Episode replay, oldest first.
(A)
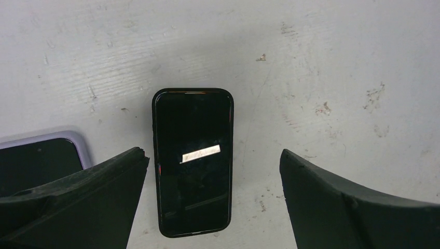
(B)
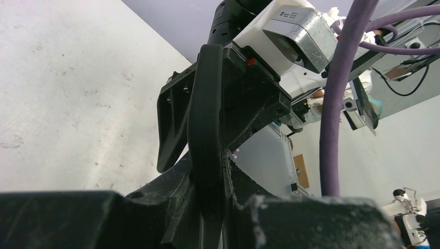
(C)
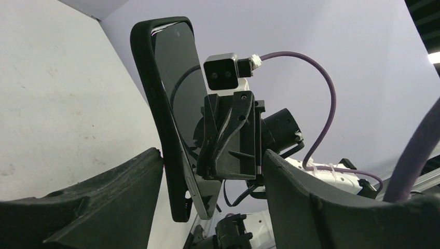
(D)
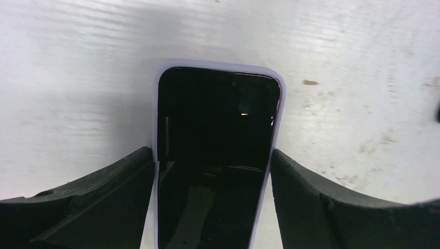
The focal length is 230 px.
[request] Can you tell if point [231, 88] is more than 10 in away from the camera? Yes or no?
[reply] No.
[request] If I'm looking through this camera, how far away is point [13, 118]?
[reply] About 5.0 in.
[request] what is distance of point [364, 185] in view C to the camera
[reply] Maybe 17.0 in.
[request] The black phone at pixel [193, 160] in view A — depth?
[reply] Roughly 8.6 in.
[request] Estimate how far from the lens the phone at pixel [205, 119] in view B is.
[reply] The camera is 3.3 in from the phone at pixel [205, 119] in view B.
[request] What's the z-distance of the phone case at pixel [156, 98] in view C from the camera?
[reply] Roughly 4.9 in.
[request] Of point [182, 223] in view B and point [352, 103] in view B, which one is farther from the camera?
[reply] Point [352, 103] in view B is farther.
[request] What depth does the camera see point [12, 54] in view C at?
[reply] I'd estimate 14.6 in.
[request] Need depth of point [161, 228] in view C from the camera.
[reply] Somewhere near 19.1 in.
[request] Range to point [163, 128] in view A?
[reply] Looks like 8.1 in.
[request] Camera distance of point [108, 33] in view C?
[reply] It's 31.6 in away.
